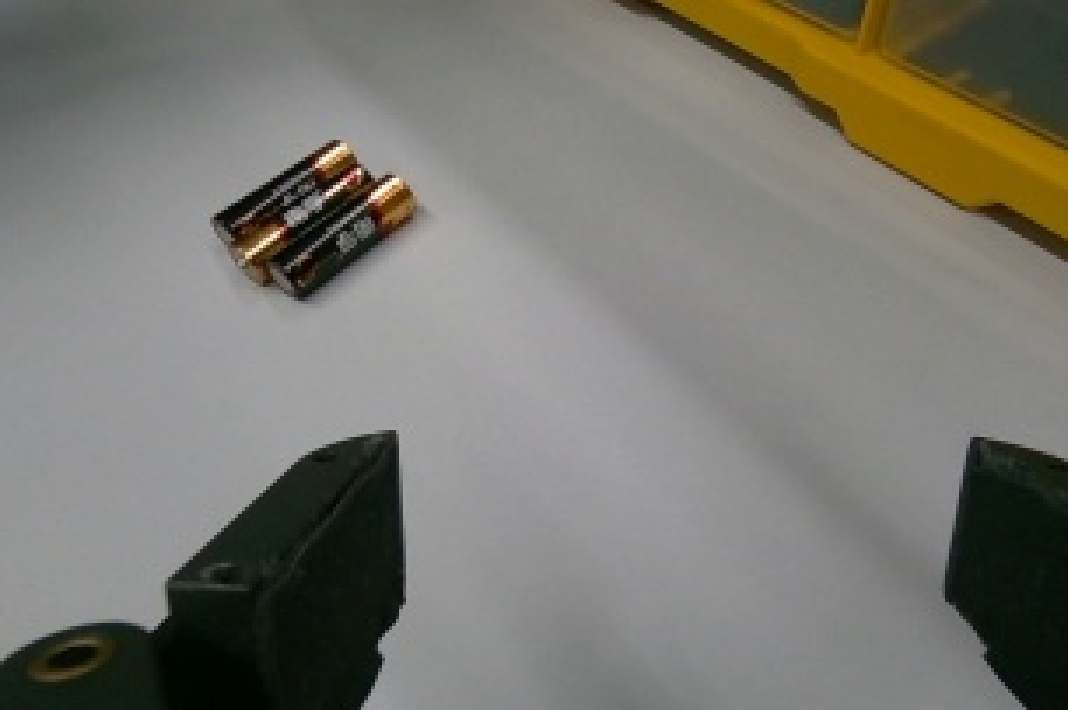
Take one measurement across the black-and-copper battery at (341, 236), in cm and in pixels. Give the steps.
Real size ≈ 5.0 cm
Edge pixels: (279, 282), (409, 187)
Size in the image = sqrt((409 - 279)^2 + (282 - 187)^2) = 161 px
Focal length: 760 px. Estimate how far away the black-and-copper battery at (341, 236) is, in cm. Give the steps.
Distance = focal length * real size / size in the image = 760 * 5.0 / 161 = 23.6 cm
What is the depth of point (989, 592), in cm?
9.0
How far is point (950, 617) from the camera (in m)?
0.164
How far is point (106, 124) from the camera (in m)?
0.291
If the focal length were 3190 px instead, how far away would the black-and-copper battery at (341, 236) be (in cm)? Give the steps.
Distance = focal length * real size / size in the image = 3190 * 5.0 / 161 = 99.1 cm
